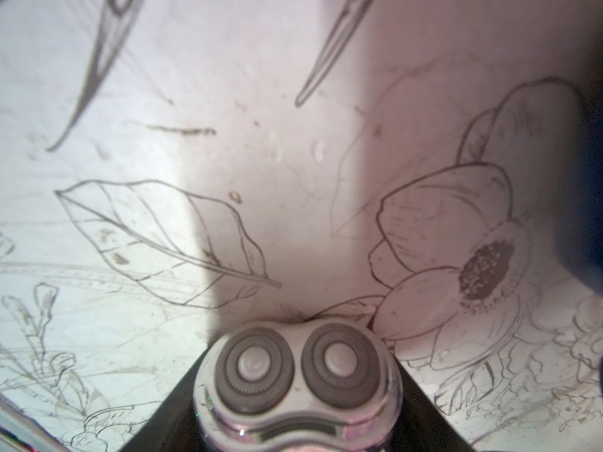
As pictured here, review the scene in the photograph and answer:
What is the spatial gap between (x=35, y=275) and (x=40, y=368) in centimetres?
4.9

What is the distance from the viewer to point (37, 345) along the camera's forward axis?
0.087 meters

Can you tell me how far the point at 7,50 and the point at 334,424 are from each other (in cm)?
9.7

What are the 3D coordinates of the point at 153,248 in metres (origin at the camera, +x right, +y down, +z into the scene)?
(-0.040, 0.006, 0.068)

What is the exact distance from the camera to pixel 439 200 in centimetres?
6.5

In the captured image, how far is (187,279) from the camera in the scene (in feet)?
0.244

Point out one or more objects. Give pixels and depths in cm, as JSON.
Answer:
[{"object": "shaver", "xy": [297, 375], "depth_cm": 6.5}]

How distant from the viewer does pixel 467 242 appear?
7.2 cm

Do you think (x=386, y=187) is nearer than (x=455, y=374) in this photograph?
Yes

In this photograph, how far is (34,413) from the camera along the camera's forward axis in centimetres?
11.1

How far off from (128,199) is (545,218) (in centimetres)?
10.8

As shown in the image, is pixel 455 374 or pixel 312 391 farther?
pixel 455 374

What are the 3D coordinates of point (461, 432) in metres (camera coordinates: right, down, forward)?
(0.088, 0.106, 0.142)

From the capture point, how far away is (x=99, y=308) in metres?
0.079

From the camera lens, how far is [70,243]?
0.066 meters

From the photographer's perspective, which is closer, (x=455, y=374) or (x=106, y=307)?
(x=106, y=307)

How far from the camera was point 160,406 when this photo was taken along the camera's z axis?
69 mm

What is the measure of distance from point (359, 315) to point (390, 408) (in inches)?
1.04
